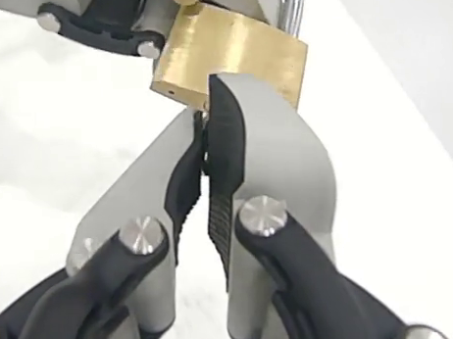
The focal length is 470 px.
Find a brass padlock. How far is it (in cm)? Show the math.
Position in the image: (234, 56)
Edge pixels: (165, 45), (301, 87)
Size in pixels = sqrt((301 - 165)**2 + (87 - 45)**2) = 142 px
Physical size ~ 4.5 cm
Distance from the camera = focal length * physical size / size in pixels = 470 * 4.5 / 142 = 14.9 cm
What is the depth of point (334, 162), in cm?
39.4
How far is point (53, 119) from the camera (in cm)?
34.4
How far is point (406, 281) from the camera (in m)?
0.37
